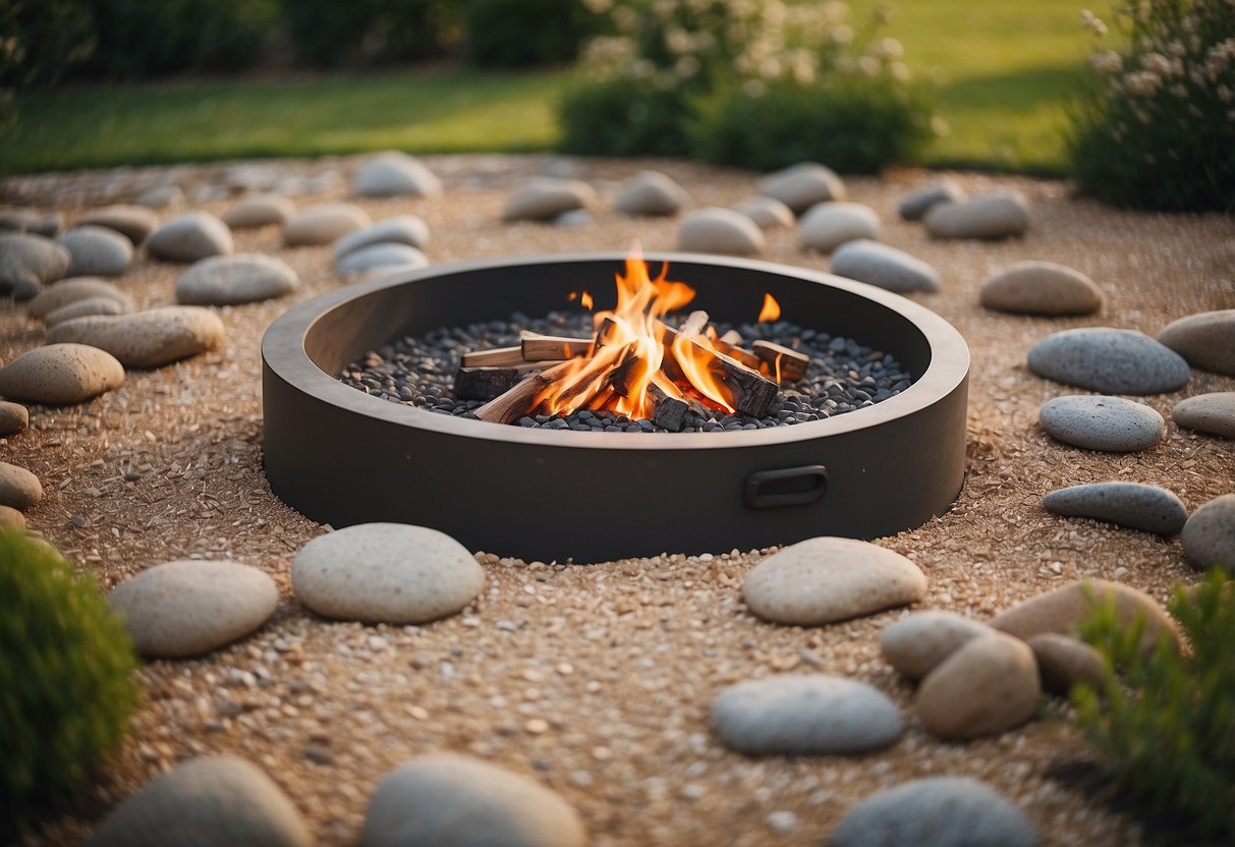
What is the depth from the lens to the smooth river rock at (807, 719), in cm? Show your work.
Opposite edges: (710, 716), (901, 712)
Actual span across the line of sight ≈ 38.7 cm
Span in pixels = √((901 − 710)² + (716 − 712)²) = 191 px
Focal length ≈ 1180 px
Distance = focal length × actual span / span in pixels = 1180 × 38.7 / 191 = 239.1 cm
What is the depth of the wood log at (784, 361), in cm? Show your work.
Opposite edges: (752, 349), (808, 368)
Actual span across the line of sight ≈ 19.7 cm
Span in pixels = √((808 − 752)² + (368 − 349)²) = 59 px
Distance = focal length × actual span / span in pixels = 1180 × 19.7 / 59 = 394.0 cm
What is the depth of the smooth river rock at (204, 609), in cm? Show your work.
Opposite edges: (126, 631), (269, 575)
Actual span across the line of sight ≈ 35.4 cm
Span in pixels = √((269 − 126)² + (631 − 575)²) = 154 px
Distance = focal length × actual span / span in pixels = 1180 × 35.4 / 154 = 271.2 cm
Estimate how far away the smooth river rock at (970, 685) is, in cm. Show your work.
Opposite edges: (916, 694), (1041, 693)
Actual span across the line of sight ≈ 25.0 cm
Span in pixels = √((1041 − 916)² + (694 − 693)²) = 125 px
Distance = focal length × actual span / span in pixels = 1180 × 25.0 / 125 = 236.0 cm
